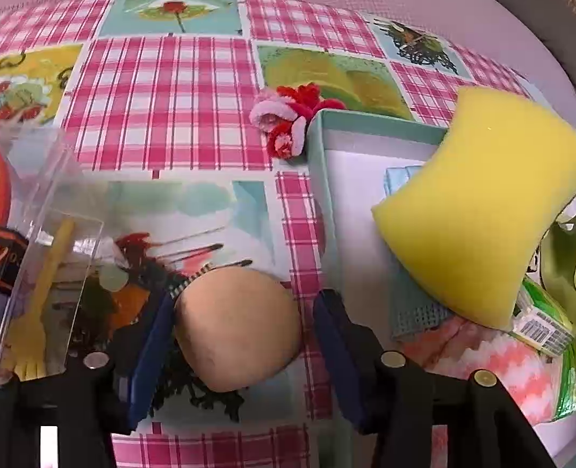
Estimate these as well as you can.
sensor-to-beige round puff at column 237, row 328 distance (cm): 11.8
the yellow sponge at column 484, row 199 distance from viewpoint (cm): 11.5
distant one of point column 407, row 152, point column 37, row 293: point column 407, row 152
depth at the teal-rimmed tray at column 320, row 145 (cm): 14.7
distance camera to point column 139, row 233 (cm): 14.0
range to point column 468, row 358 (cm): 10.1
